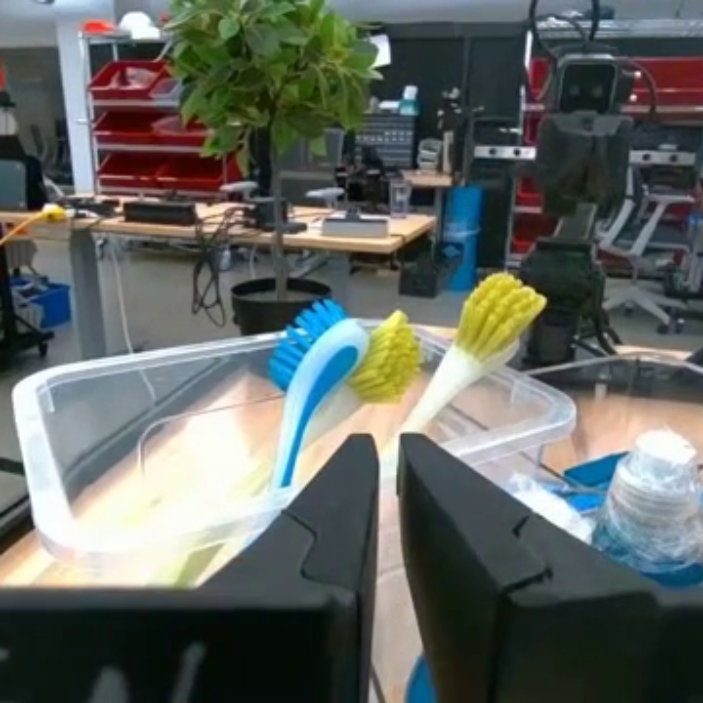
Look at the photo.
Right now, the blue brush at x=317, y=358 is 26.9cm from the gripper tips.
